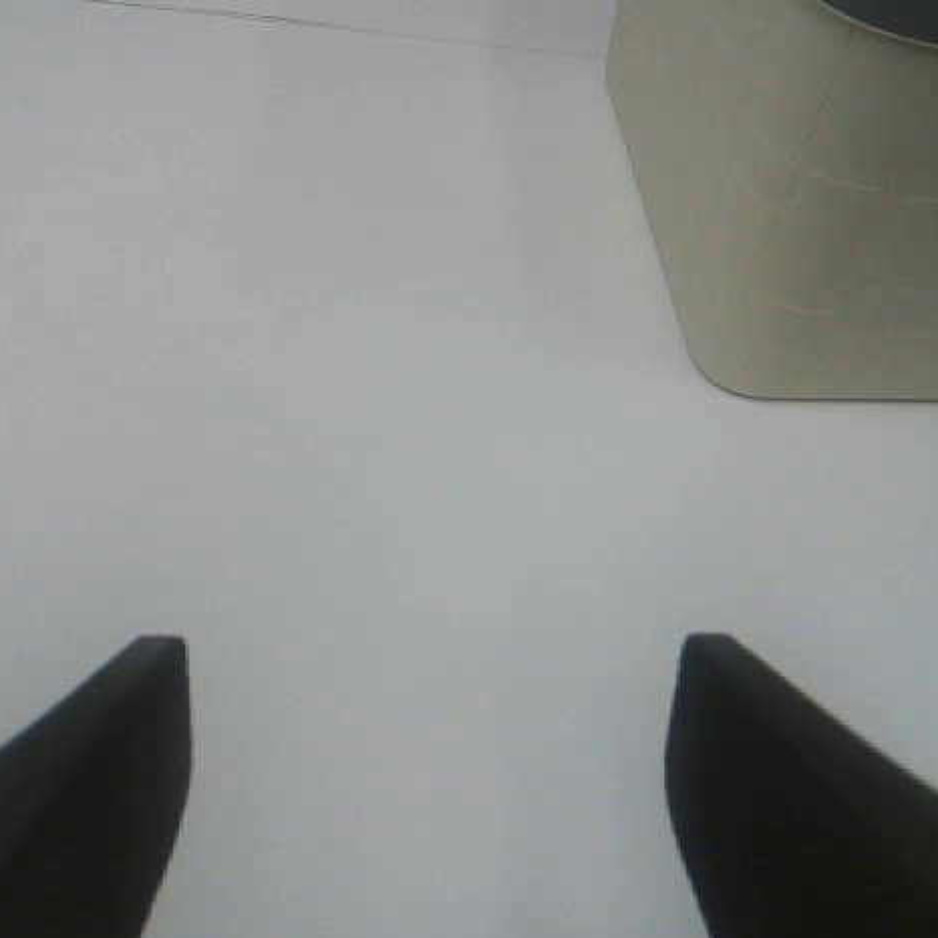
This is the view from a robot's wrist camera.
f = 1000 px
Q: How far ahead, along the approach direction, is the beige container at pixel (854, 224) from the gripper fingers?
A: 28.2cm
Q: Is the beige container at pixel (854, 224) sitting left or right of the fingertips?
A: right
